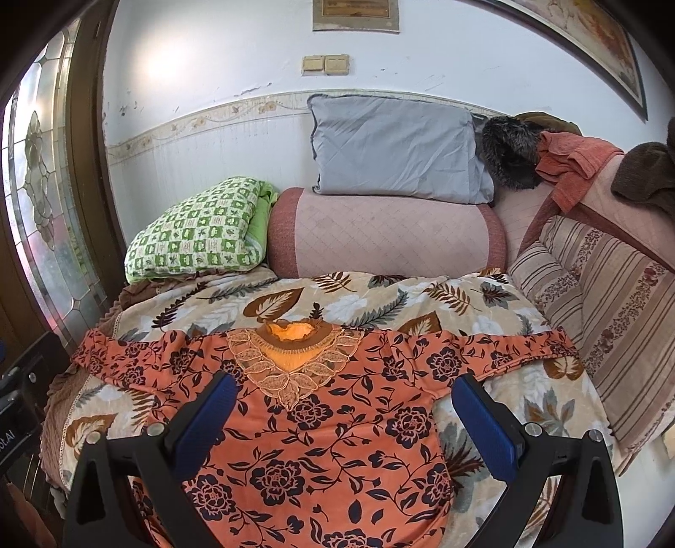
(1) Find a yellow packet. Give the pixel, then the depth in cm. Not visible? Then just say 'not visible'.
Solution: not visible
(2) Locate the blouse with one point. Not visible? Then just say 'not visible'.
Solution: (320,421)
